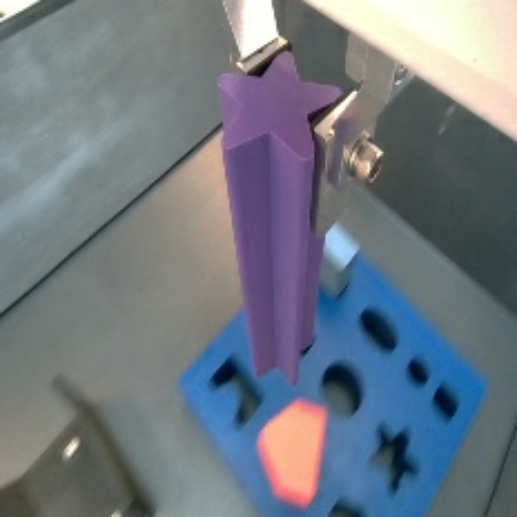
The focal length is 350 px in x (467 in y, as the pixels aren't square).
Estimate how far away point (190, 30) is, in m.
0.542
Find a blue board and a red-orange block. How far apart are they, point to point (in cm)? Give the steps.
Blue board: pixel (402, 402), depth ≈ 34.8 cm
Red-orange block: pixel (290, 446), depth ≈ 28.1 cm
Gap in the image plane ≈ 11.4 cm
Depth gap = 34.8 - 28.1 = 6.7 cm
Total distance = sqrt(gap in the image plane^2 + depth gap^2) = sqrt(11.4^2 + 6.7^2) = 13.2 cm
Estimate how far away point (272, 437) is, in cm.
28.4
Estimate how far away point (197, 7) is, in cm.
54.6
